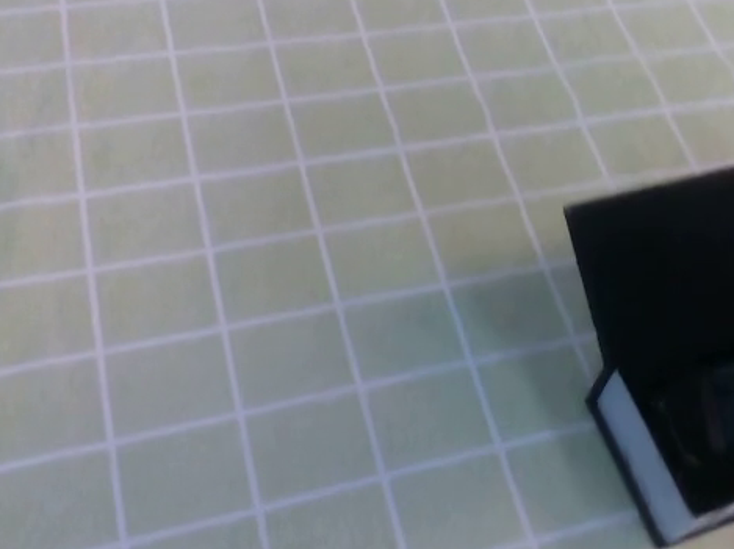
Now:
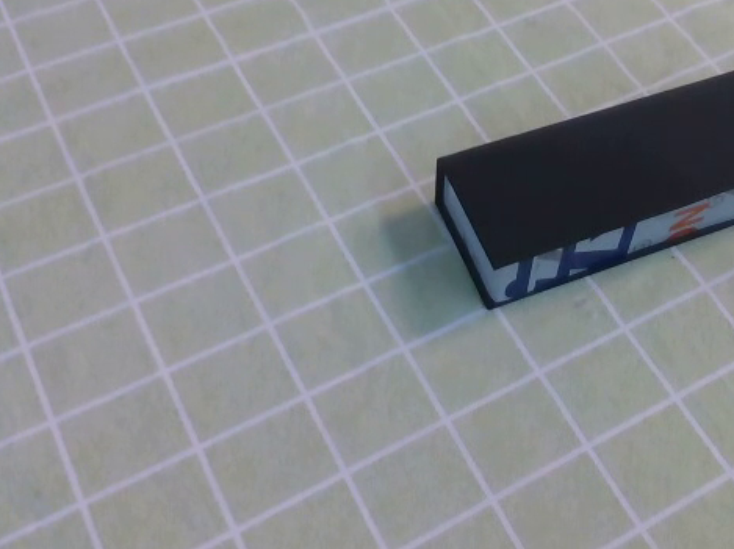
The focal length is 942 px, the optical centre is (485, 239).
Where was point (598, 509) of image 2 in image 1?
out of view
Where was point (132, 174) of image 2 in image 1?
[267, 259]
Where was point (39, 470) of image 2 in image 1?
out of view
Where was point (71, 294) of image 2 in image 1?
[173, 392]
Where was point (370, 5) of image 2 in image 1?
[560, 113]
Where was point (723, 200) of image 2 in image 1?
out of view
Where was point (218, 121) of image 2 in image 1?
[371, 215]
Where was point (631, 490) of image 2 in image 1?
out of view
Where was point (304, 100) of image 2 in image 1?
[468, 211]
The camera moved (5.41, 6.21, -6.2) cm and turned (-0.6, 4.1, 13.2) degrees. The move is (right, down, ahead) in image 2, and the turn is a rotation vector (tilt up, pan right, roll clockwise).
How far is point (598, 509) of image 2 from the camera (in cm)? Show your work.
Match in image 1: out of view, so can't triangulate
Depth by eye: about 38.7 cm
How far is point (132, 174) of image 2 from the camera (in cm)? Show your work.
Match in image 1: (267, 259)
Lens distortion: small
With the camera's turn undone = (267, 259) rotated by (0.6, -4.1, -13.2) degrees = (205, 308)
Disparity in y = 308 - 174 = 134 px
Pixels from centre = 308 - 239 = 69 px
Depth = (focal length * move down - pixels from centre * move ahead) / disparity = (942 * 6.21 - 69 * (-6.2)) / 134 = (5849.82 - (-427.8)) / 134 = 6277.62 / 134 = 46.8 cm
